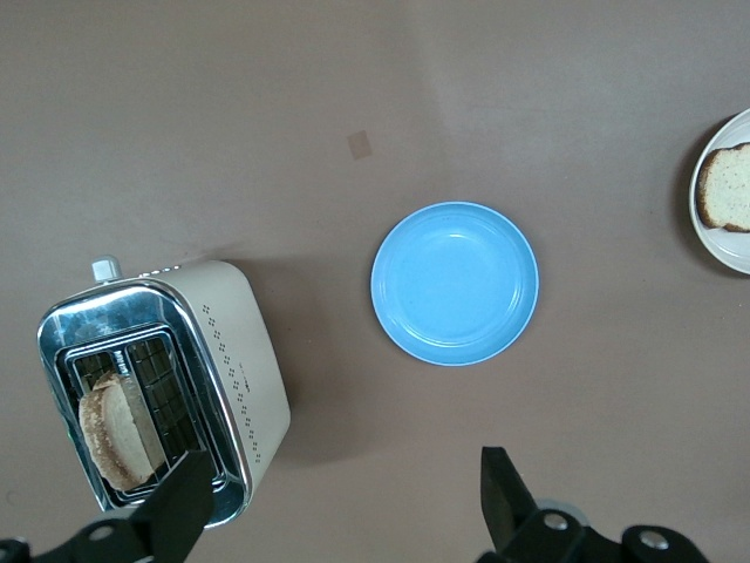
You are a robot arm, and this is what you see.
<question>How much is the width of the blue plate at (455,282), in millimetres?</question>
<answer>Best guess: 203 mm.</answer>
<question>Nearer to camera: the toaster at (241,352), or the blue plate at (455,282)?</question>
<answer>That would be the toaster.</answer>
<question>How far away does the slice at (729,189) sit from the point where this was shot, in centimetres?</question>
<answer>I'd say 52.1 cm.</answer>
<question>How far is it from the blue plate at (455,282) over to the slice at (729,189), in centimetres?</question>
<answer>Roughly 33.2 cm.</answer>
